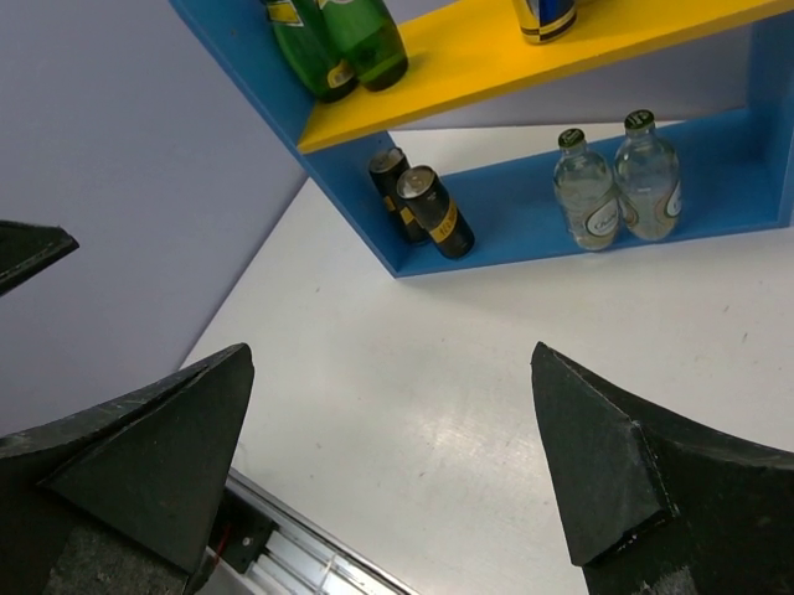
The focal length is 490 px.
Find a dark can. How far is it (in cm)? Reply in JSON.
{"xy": [419, 186], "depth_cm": 61.5}
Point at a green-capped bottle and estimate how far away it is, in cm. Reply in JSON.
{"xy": [307, 46], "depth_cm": 53.4}
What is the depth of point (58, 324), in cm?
74.3
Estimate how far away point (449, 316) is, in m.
0.683
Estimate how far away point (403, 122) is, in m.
0.517
